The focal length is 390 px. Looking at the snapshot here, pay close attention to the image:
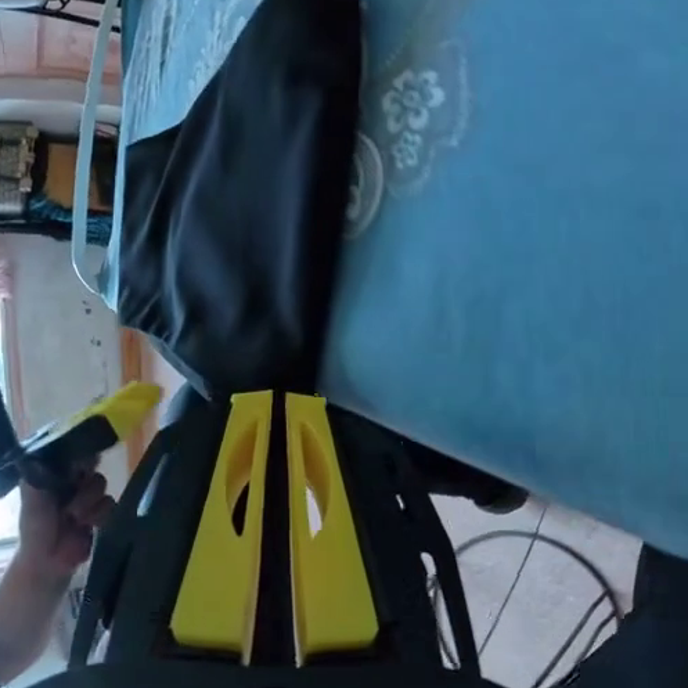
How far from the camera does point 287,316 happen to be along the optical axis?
31.8 cm

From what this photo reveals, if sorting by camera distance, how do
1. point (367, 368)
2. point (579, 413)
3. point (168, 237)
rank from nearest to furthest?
1. point (579, 413)
2. point (367, 368)
3. point (168, 237)

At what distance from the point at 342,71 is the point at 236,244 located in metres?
0.183

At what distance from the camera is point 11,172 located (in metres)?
2.126

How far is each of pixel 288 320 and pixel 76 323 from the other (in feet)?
14.316

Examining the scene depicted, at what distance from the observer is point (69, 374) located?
11.976 ft

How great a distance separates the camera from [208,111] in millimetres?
388

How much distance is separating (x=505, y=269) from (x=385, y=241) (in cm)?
9.5

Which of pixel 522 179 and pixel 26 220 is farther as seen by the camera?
pixel 26 220

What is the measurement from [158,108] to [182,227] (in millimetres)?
607

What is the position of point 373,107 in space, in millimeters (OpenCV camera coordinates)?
(29, -190, 288)

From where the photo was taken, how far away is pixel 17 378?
128.07 inches

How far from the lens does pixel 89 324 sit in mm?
3709

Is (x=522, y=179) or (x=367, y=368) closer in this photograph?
(x=522, y=179)

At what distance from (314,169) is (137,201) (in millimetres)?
404

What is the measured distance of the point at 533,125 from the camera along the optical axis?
19.6cm

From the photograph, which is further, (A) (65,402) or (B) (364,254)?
(A) (65,402)

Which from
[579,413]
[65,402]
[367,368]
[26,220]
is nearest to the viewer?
[579,413]

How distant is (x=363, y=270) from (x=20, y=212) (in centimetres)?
347.4

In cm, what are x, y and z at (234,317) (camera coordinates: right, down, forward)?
(-9.9, -2.6, 34.7)

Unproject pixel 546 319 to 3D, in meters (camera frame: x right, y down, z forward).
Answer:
(0.106, -0.016, 0.193)

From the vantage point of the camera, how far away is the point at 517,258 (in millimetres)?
209

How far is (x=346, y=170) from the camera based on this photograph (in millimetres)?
304
